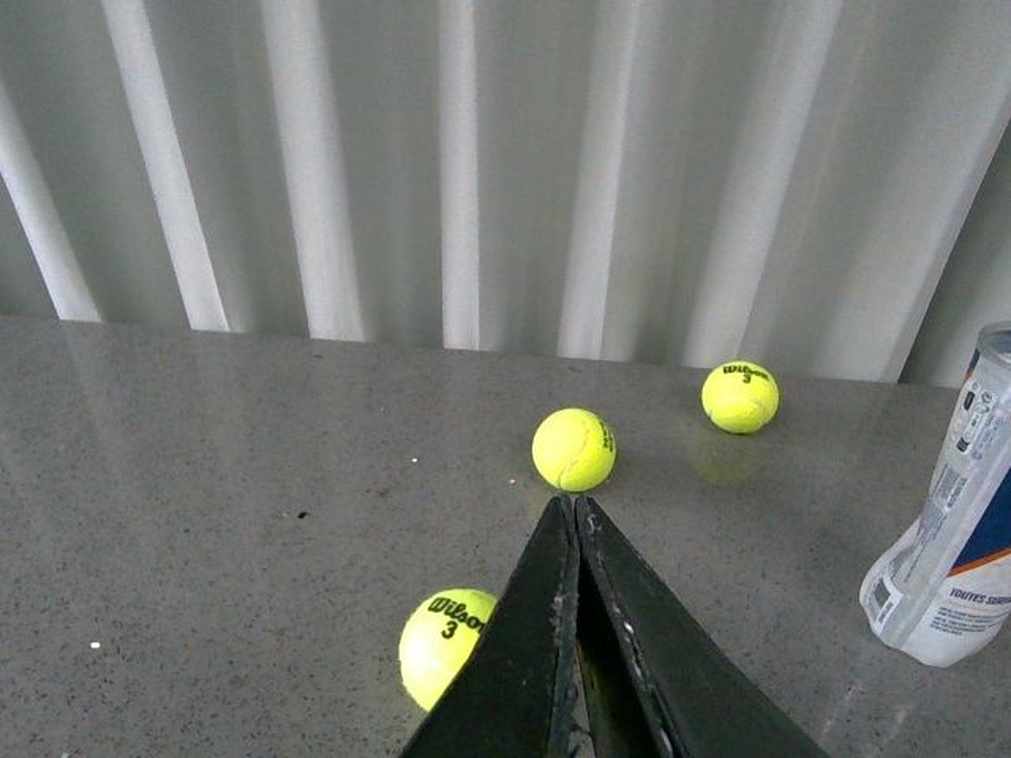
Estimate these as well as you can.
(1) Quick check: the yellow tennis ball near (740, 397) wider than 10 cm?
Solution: no
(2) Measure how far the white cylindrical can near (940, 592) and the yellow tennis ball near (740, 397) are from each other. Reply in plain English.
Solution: Close to 23.9 cm.
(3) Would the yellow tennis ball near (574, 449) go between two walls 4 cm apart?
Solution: no
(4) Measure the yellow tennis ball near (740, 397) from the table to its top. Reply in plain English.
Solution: Its top is 6.3 cm up.
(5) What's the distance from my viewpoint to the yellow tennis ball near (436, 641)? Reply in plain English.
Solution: That's 32.4 cm.
